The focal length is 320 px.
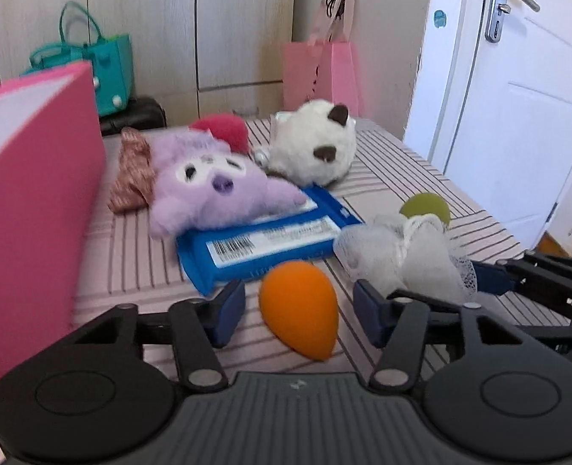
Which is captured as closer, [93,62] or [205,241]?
[205,241]

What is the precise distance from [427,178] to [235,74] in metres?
0.902

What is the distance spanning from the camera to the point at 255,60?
99.6 cm

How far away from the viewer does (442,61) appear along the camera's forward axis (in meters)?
0.509

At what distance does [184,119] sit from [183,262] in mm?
983

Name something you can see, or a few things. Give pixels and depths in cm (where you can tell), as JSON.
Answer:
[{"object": "blue wipes pack", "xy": [266, 238], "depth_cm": 20.6}, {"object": "striped desk", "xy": [440, 186]}, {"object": "orange sponge egg", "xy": [299, 308], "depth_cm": 14.4}]

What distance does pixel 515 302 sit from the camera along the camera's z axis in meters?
0.188

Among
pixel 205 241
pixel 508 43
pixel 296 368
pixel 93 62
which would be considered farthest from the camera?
pixel 93 62

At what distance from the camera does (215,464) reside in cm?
4.0

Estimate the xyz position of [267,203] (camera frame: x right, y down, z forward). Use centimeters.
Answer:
(-1.2, -1.9, 21.0)

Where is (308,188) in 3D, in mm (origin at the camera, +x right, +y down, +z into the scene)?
(19, -37, 266)

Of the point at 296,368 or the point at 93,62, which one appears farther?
the point at 93,62

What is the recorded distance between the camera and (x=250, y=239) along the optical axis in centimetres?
20.3

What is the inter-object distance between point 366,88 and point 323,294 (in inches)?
26.87

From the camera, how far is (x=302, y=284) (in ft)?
0.489

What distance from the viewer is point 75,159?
19.6cm

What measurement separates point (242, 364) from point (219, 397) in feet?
0.347

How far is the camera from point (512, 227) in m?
0.971
